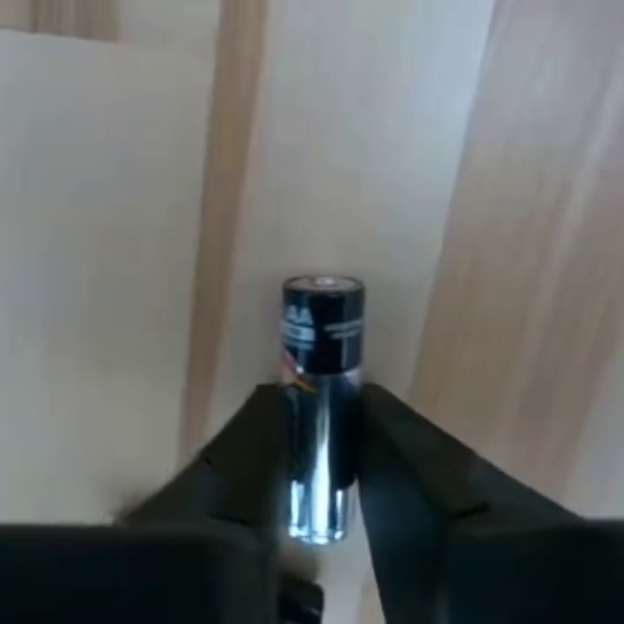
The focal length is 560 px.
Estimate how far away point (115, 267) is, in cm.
9.7
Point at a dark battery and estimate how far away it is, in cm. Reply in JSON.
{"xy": [323, 375], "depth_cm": 8.9}
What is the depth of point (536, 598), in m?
0.04
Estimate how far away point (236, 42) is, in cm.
8.5
